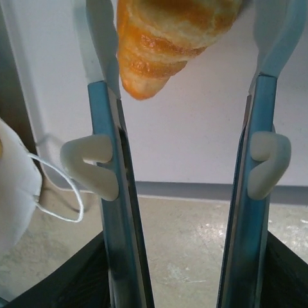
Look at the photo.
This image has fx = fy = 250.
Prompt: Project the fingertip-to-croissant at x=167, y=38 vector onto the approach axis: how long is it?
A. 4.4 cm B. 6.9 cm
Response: B. 6.9 cm

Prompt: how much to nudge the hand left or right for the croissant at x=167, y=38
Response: Left 0.9 cm.

